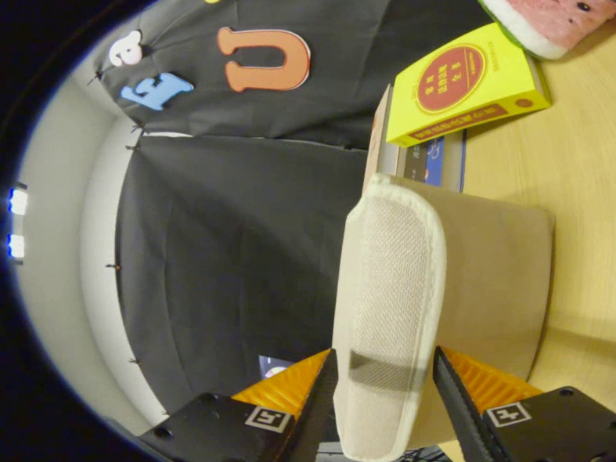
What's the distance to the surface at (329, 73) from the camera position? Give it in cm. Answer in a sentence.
Along the camera's viewing axis, the surface at (329, 73) is 56.5 centimetres out.
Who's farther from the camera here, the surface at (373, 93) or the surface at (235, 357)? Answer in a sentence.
For the surface at (373, 93) versus the surface at (235, 357), the deeper object is the surface at (235, 357).
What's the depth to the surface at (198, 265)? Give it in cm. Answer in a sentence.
Relative to the camera, the surface at (198, 265) sits at a depth of 100.8 centimetres.
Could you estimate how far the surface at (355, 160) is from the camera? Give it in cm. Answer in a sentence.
Relative to the camera, the surface at (355, 160) sits at a depth of 93.7 centimetres.
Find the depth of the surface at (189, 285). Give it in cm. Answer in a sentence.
From the lens, the surface at (189, 285) is about 101.2 centimetres away.
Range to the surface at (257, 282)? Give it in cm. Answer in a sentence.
The camera sees the surface at (257, 282) at a depth of 97.2 centimetres.
